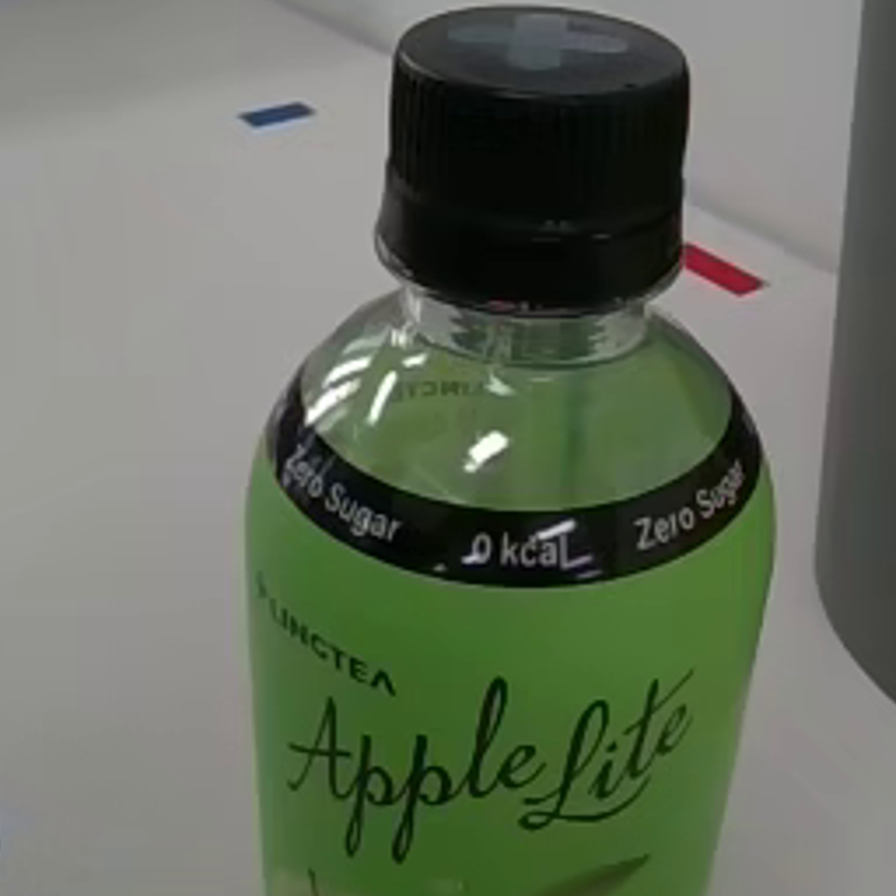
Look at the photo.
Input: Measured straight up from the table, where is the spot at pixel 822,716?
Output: 0.0 cm.
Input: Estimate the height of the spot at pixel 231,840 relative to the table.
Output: 0.0 cm.
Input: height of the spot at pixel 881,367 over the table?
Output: 8.7 cm.
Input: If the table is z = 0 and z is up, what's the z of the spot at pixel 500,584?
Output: 16.1 cm.
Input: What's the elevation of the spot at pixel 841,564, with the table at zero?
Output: 2.0 cm.
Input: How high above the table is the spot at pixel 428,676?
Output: 15.0 cm.
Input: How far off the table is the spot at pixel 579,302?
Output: 18.7 cm.
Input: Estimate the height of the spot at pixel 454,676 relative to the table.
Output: 15.1 cm.
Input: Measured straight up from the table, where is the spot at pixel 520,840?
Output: 12.8 cm.
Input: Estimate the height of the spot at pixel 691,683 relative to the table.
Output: 14.6 cm.
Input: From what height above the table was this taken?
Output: 25.0 cm.
